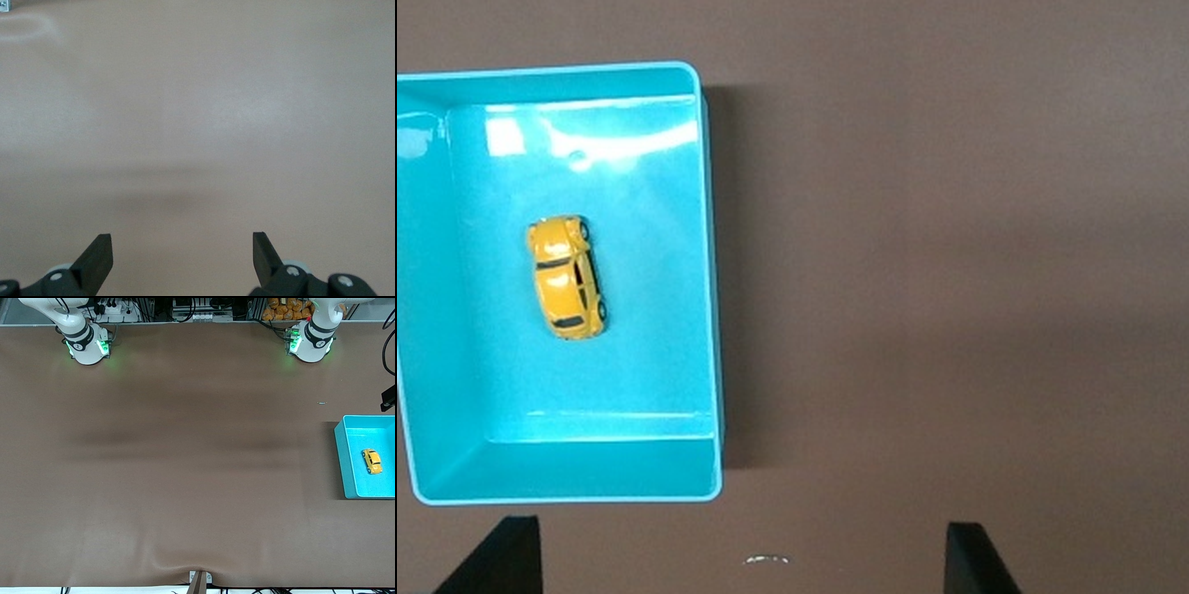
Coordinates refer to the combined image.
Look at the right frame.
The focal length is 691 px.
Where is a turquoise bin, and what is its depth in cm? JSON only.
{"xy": [422, 401], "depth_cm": 53.8}
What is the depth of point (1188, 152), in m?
0.566
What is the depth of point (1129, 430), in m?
0.609
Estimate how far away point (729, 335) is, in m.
0.603
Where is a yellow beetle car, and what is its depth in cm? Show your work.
Pixel: (566, 277)
Edge pixels: (553, 219), (578, 338)
Span in the image = √((578 - 553)² + (338 - 219)²) = 122 px
Real span ≈ 10.2 cm
Depth = focal length · real span / span in the image = 691 · 10.2 / 122 = 57.8 cm
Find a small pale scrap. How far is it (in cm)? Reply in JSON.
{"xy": [769, 557], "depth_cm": 64.0}
